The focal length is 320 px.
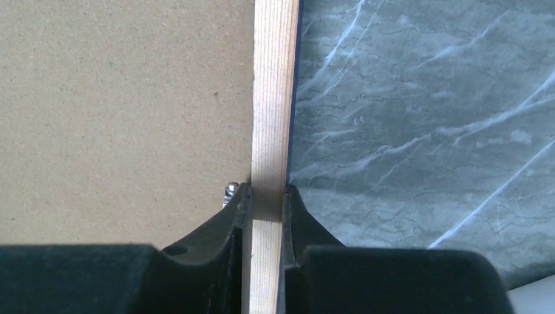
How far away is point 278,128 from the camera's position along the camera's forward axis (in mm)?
136

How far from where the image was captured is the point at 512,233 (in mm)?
153

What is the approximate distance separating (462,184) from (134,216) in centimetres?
16.8

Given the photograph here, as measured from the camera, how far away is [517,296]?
15.8 cm

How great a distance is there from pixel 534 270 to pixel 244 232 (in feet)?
0.521

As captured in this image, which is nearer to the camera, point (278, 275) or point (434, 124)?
point (434, 124)

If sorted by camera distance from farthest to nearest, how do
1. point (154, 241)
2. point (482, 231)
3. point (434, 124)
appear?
1. point (154, 241)
2. point (482, 231)
3. point (434, 124)

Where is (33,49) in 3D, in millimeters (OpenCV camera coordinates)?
(-110, -49, 143)

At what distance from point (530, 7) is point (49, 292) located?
0.498 ft

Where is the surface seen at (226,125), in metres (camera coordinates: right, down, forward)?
(-0.023, -0.015, 0.147)

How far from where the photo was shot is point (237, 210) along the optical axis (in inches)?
4.20

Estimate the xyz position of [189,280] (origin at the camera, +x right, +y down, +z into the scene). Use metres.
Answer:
(-0.012, 0.017, 0.046)

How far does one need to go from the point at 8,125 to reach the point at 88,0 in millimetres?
84

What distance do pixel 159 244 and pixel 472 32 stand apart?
18.4 cm

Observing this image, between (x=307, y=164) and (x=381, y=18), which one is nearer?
(x=381, y=18)

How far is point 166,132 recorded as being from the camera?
15.3 centimetres

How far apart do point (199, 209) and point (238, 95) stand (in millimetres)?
66

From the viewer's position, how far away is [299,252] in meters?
0.073

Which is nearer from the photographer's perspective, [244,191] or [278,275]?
[244,191]

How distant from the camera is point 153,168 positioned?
0.536 ft

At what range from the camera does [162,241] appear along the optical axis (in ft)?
0.603

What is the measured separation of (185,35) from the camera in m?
0.131

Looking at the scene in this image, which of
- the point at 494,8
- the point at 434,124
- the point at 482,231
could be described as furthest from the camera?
the point at 482,231
